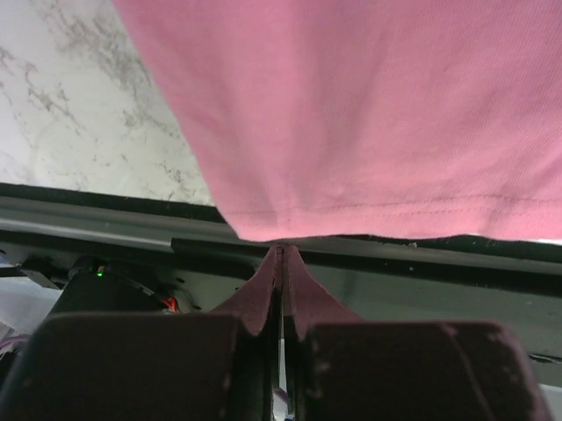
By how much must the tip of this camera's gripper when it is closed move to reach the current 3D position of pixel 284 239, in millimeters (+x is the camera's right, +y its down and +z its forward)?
(1, -3, 38)

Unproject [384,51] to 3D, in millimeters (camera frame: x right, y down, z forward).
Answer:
(28, -45, 97)

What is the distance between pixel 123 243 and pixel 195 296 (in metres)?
0.059

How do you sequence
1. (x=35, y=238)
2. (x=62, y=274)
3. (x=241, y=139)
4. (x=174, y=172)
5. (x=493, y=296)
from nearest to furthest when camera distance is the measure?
(x=241, y=139)
(x=174, y=172)
(x=493, y=296)
(x=35, y=238)
(x=62, y=274)

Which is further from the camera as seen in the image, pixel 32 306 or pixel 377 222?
pixel 32 306

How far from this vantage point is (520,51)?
0.089 meters

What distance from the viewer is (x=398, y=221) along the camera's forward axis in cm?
14.4

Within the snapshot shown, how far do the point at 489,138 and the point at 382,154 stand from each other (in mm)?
34

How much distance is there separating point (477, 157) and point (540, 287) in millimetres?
99

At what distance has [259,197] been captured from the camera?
15.0 centimetres

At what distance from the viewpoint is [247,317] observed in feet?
0.242

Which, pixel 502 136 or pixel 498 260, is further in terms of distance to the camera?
pixel 498 260

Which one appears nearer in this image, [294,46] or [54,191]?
[294,46]

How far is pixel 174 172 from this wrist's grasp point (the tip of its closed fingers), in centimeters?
6.2

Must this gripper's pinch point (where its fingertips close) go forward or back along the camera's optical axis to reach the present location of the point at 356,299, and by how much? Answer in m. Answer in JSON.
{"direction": "forward", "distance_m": 0.060}

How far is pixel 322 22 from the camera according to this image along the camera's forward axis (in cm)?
9.4

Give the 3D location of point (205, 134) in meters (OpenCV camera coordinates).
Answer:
(-0.031, -0.030, 0.133)

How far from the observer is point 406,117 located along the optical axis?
4.38 inches

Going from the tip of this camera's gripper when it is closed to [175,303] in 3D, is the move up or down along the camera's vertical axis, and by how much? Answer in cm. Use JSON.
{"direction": "down", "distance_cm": 4.9}

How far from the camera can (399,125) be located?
11.4 centimetres

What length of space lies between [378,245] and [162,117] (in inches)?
4.95

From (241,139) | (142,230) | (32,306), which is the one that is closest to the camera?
(241,139)

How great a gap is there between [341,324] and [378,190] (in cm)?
10.9

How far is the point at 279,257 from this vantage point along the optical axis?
0.126m

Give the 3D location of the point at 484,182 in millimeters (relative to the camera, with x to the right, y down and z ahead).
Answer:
(72, -11, 125)

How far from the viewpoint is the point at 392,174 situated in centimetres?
12.9

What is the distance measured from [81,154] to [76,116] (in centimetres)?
2.5
